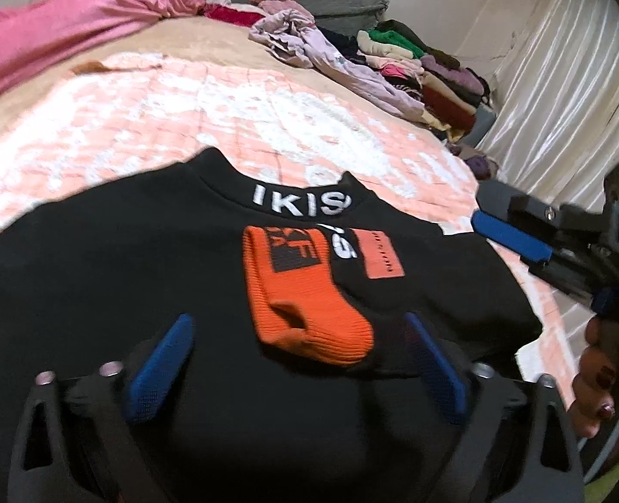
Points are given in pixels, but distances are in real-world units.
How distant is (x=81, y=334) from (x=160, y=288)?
0.046 metres

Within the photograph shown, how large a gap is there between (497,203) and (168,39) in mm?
783

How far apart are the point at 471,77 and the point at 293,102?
1.909 m

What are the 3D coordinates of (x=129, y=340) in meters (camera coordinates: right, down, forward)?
(-0.076, 0.039, 0.090)

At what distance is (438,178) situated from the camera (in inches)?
18.31

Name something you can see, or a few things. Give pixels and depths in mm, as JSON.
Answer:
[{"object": "peach-and-white blanket", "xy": [192, 113], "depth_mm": 242}, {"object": "orange cuff", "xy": [300, 295], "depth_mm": 136}]

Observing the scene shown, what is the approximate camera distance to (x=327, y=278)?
0.151 metres

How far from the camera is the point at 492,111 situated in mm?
1445

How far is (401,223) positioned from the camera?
24.9 cm

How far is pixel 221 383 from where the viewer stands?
0.101 metres

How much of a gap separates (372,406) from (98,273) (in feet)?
0.498

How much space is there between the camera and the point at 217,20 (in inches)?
36.56

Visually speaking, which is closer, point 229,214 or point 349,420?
point 349,420

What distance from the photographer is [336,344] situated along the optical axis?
0.382 ft

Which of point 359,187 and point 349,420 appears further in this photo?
point 359,187

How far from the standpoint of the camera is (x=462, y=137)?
5.212 ft

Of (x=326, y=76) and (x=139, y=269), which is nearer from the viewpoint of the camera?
(x=139, y=269)

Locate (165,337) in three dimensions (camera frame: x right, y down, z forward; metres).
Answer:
(-0.051, 0.031, 0.081)
